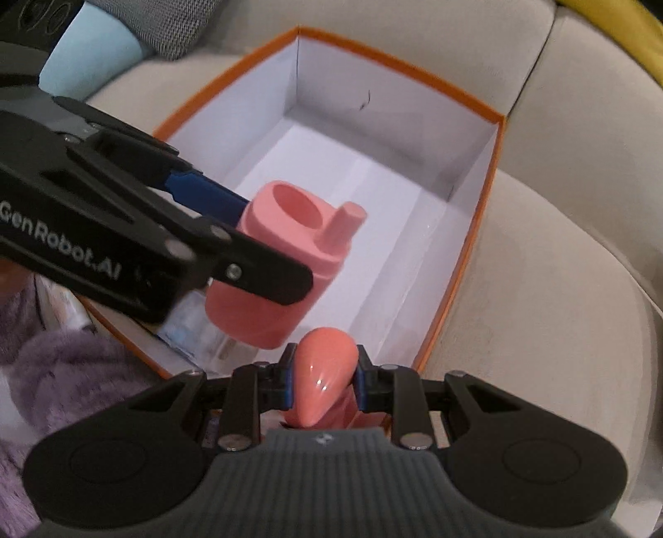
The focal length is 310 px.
| nearest to cam (point <226, 506>|point <418, 402>) | point <226, 506> |
| point <362, 262> depth (inches) | 10.4 |
| camera proximity point <495, 197> vs point <352, 301> | point <352, 301> |
| point <356, 133> camera range (inches) | 12.5 |
| estimated depth of point <175, 183> (inches) | 5.0 |
| distance between point <418, 402> and point <352, 301> (inches) | 7.0 |
